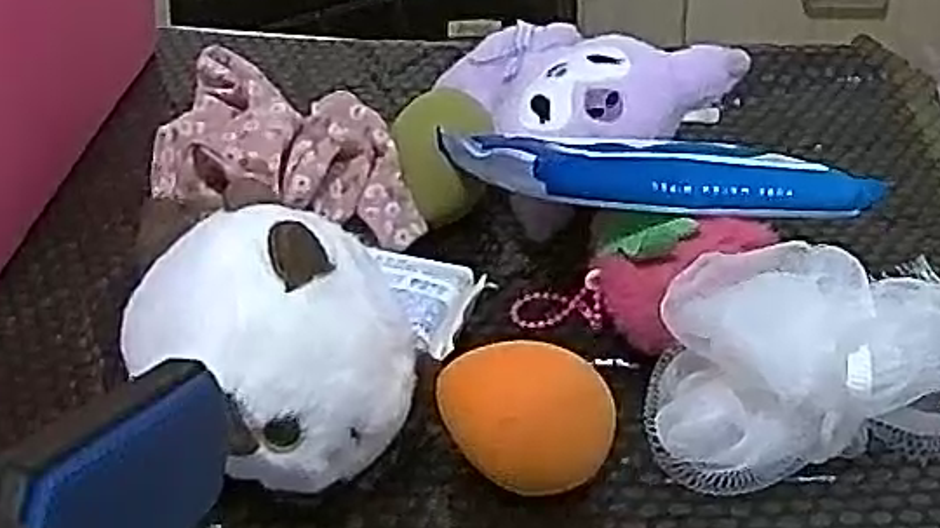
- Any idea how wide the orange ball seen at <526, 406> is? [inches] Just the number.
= 1.7
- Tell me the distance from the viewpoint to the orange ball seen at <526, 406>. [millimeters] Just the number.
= 318
